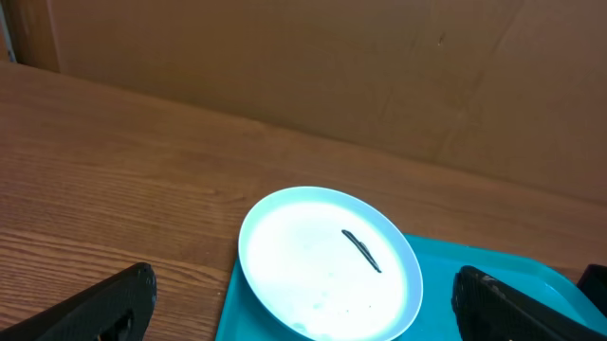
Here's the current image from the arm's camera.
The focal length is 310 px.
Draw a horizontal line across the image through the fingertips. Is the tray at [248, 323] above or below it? Below
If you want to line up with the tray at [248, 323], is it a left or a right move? Left
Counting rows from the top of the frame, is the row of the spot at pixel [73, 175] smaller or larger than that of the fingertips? Smaller
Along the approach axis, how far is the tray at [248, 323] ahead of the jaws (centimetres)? 9.8 centimetres
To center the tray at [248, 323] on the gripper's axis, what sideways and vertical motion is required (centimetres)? Left by 4.5 centimetres / down by 14.7 centimetres
